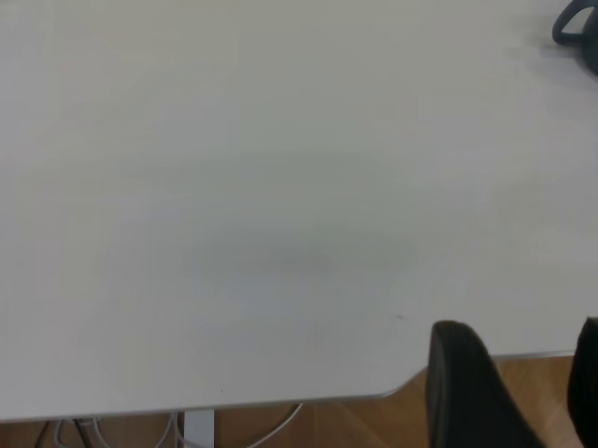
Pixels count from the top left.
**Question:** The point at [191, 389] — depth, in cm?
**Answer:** 42.8

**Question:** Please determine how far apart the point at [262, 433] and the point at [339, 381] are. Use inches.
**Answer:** 33.4

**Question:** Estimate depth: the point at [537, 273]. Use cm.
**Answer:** 47.4

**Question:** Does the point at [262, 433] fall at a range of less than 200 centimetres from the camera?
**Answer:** yes

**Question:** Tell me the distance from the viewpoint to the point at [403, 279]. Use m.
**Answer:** 0.470

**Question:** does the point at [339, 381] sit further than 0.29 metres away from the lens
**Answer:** yes

